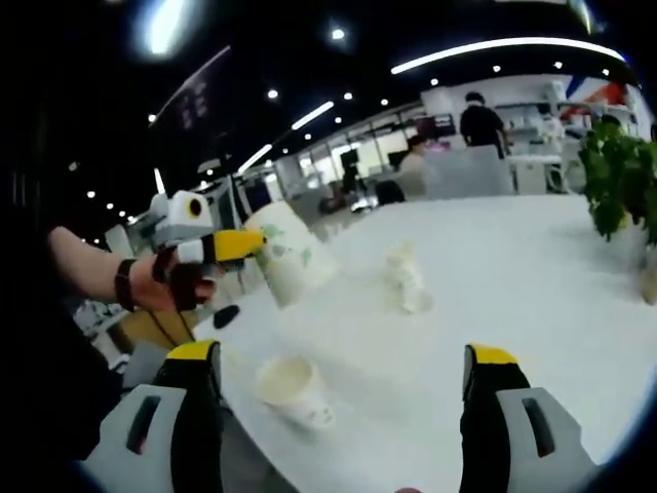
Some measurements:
### Which one is more in the foreground, pixel (461, 119) or the tilted cup at (290, 264)?
The tilted cup at (290, 264)

### For this image, determine the depth of pixel (347, 82). No need to be exact.
~3321 mm

### how far is pixel (418, 79) from the tilted cup at (290, 264) in real life
No need to be exact.
~5249 mm

